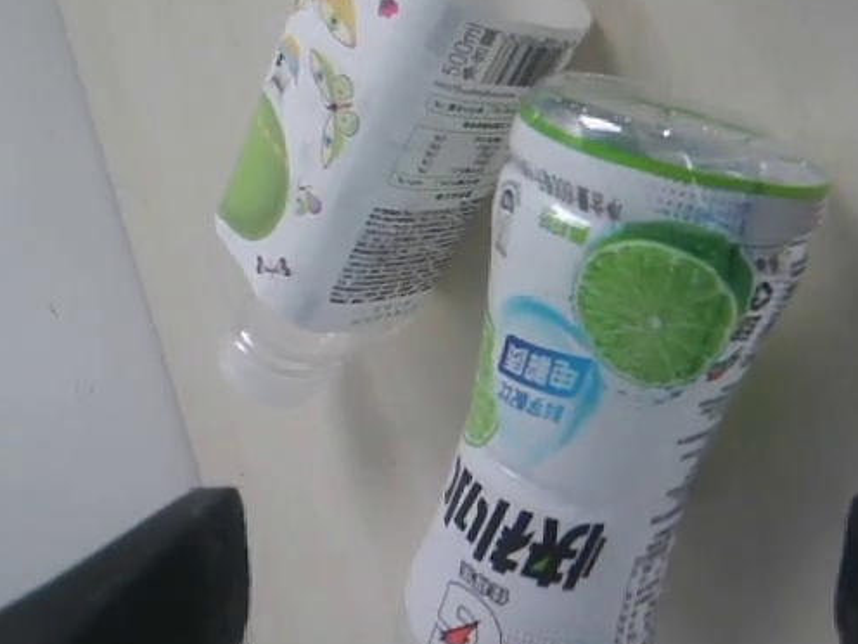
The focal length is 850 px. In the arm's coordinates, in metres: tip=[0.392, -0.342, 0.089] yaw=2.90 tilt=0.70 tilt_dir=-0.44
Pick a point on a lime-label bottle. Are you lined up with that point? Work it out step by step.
Lime-label bottle: at (601, 452)
Going straight down, the gripper lands at: (848, 379)
Error right in the image ≈ -0.031 m
Error up in the image ≈ -0.010 m
Image right, in the arm's axes = (cos(yaw), sin(yaw)) = (cos(2.90), sin(2.90)) = (-0.971, 0.239)
Image up, in the arm's axes = (-sin(yaw), cos(yaw)) = (-0.239, -0.971)
Move = error right × image right + error up × image up = -0.031 × (-0.971, 0.239) + (-0.010) × (-0.239, -0.971) = (0.032, 0.002) m
New position = tip + move = (0.392, -0.342) + (0.032, 0.002) = (0.424, -0.340) m
Distance to move = √(0.032² + 0.002²) = 0.032 m
Lined up (within 0.02 m)? 0.032 ≥ 0.02, so no
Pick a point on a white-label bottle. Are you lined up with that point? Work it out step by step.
White-label bottle: at (377, 142)
Going straight down, the gripper lands at: (848, 379)
Error right in the image ≈ -0.104 m
Error up in the image ≈ 0.054 m
Image right, in the arm's axes = (cos(yaw), sin(yaw)) = (cos(2.90), sin(2.90)) = (-0.971, 0.239)
Image up, in the arm's axes = (-sin(yaw), cos(yaw)) = (-0.239, -0.971)
Move = error right × image right + error up × image up = -0.104 × (-0.971, 0.239) + 0.054 × (-0.239, -0.971) = (0.088, -0.077) m
New position = tip + move = (0.392, -0.342) + (0.088, -0.077) = (0.480, -0.419) m
Distance to move = √(0.088² + (-0.077)²) = 0.117 m
Lined up (within 0.02 m)? 0.117 ≥ 0.02, so no
